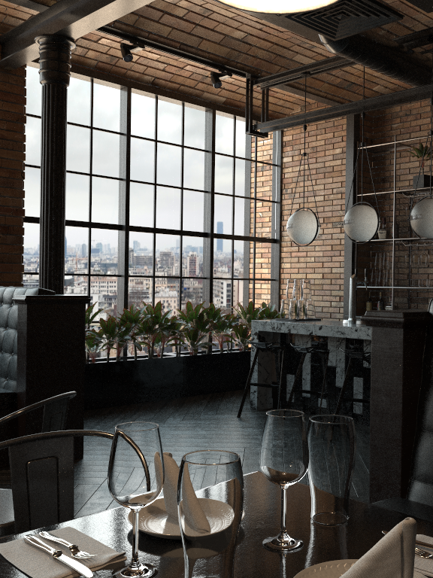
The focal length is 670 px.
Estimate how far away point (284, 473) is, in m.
1.193
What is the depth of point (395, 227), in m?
8.059
